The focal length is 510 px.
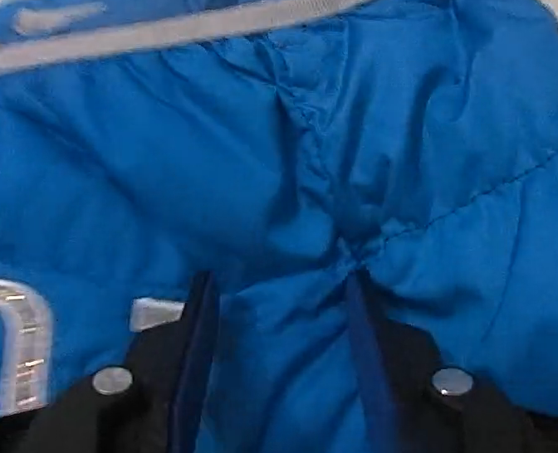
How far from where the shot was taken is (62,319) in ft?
0.401

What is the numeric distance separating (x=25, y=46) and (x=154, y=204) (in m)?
0.085

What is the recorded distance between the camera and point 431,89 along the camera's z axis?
12.1 centimetres

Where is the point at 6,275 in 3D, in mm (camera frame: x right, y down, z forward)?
(-75, 15, 128)

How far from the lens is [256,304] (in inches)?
4.79

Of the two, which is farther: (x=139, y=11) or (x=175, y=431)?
(x=139, y=11)

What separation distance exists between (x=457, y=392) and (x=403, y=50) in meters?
0.087

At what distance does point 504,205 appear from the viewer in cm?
11.0

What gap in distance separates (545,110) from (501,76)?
1.4 cm

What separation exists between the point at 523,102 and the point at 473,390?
2.79 inches

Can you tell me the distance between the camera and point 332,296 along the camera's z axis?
12.2 cm

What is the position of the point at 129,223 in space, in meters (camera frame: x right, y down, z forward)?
(-0.040, 0.000, 0.134)

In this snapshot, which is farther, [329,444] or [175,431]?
[329,444]

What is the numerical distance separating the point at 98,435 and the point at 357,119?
0.306 feet

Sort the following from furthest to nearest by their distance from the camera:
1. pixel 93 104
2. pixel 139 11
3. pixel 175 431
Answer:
pixel 139 11 > pixel 93 104 > pixel 175 431

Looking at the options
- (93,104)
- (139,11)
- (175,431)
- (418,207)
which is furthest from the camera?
(139,11)

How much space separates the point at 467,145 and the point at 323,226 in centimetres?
4.0

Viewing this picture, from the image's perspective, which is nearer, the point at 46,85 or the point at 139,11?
the point at 46,85

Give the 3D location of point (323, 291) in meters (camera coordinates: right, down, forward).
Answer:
(0.011, 0.016, 0.122)

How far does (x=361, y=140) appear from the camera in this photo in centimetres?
12.5

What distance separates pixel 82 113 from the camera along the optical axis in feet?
0.474

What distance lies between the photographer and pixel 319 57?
135mm

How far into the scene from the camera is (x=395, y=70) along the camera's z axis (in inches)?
4.88
